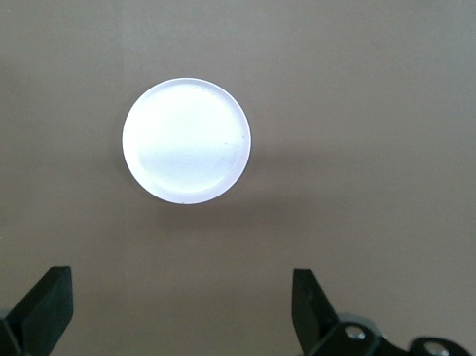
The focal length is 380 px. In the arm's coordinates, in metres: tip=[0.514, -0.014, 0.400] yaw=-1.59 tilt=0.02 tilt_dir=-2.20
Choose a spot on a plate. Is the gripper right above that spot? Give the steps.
Plate: at (185, 136)
Going straight down, the gripper lands at: (195, 146)
Gap right in the picture ≈ -0.015 m
Gap up in the picture ≈ 0.014 m
Picture right, in the arm's axes = (cos(yaw), sin(yaw)) = (cos(-1.59), sin(-1.59)) = (-0.019, -1.000)
Picture up, in the arm's axes = (-sin(yaw), cos(yaw)) = (1.000, -0.019)
Move = gap right × picture right + gap up × picture up = -0.015 × (-0.019, -1.000) + 0.014 × (1.000, -0.019) = (0.014, 0.015) m
Target = tip + move = (0.514, -0.014) + (0.014, 0.015) = (0.528, 0.001) m
Distance to move = √(0.014² + 0.015²) = 0.021 m
Lined up (within 0.02 m)? 0.021 ≥ 0.02, so no
